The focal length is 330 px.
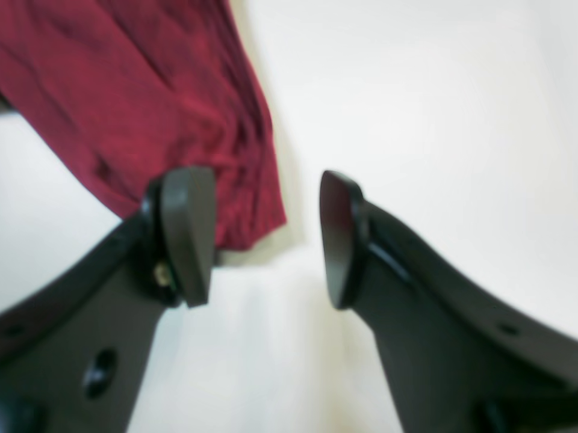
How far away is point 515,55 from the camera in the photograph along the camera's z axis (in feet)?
0.650

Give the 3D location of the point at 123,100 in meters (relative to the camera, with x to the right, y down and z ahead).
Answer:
(-0.095, -0.066, 0.181)

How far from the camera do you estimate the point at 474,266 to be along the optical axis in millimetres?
173

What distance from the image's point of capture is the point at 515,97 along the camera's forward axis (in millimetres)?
192

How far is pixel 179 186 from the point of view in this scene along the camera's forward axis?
0.087 metres

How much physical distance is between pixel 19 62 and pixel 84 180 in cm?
8.2

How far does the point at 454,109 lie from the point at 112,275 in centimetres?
19.2

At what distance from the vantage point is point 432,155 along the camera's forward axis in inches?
7.25

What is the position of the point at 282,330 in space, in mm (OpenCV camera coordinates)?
(-4, 58, 167)

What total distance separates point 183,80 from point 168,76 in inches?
0.40

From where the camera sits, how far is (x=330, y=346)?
0.166 metres

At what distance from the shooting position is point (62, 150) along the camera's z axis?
0.175m

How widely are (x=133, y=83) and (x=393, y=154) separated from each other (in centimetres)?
15.2

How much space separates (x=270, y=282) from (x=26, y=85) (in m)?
0.180

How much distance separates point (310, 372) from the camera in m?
0.163

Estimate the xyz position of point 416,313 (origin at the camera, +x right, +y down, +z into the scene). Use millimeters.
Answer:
(26, 20, 71)

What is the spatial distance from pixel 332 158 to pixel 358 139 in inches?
0.71

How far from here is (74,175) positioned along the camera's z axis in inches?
6.82
